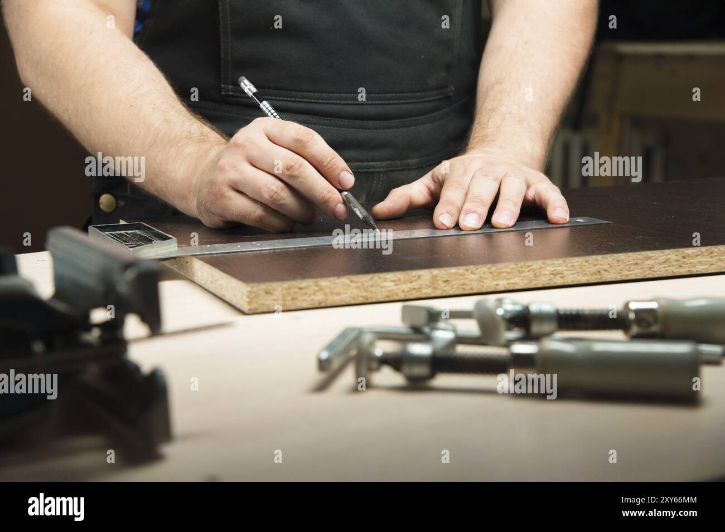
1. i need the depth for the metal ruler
That's 67.6 centimetres.
